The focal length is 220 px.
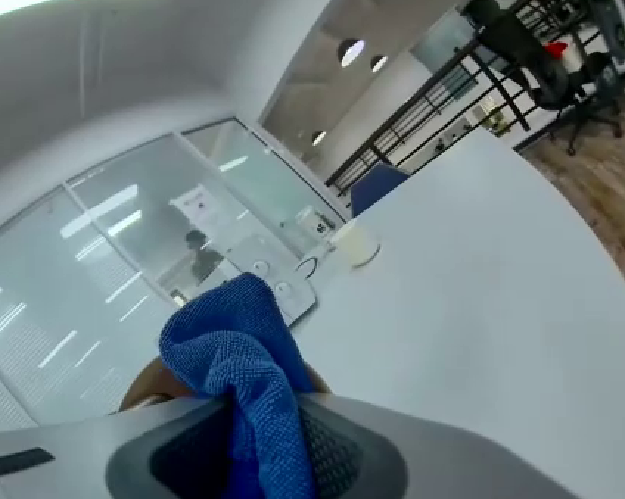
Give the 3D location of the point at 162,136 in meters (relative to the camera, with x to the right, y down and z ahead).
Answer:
(-1.225, -1.030, 1.566)

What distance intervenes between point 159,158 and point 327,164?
3.558 m

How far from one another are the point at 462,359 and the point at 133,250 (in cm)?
156.3

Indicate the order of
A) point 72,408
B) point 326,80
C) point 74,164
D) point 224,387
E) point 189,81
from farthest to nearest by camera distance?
1. point 326,80
2. point 189,81
3. point 74,164
4. point 72,408
5. point 224,387

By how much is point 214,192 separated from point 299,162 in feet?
3.753

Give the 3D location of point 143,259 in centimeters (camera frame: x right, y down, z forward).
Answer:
(-103.8, 4.1, 113.5)

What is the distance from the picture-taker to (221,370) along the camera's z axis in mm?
81

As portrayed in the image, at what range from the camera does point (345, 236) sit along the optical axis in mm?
529

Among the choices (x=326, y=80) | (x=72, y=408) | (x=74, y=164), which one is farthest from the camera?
(x=326, y=80)

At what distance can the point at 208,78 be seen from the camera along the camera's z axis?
222.7 centimetres

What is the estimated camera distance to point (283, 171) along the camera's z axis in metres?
2.341

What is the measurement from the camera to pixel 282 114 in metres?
3.454

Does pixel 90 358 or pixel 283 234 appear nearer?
pixel 90 358

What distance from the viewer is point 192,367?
0.080 m

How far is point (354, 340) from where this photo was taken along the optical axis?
33.4cm

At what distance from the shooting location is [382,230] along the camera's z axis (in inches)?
24.71

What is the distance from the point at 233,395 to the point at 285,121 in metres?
4.230

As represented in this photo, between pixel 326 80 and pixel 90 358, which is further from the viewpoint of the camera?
pixel 326 80

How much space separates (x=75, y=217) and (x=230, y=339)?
66.91 inches

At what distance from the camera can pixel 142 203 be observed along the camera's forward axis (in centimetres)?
126.9

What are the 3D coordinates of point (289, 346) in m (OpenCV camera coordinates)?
(-0.010, 0.045, 0.098)

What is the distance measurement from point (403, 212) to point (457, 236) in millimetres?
278

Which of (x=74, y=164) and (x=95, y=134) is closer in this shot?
(x=74, y=164)
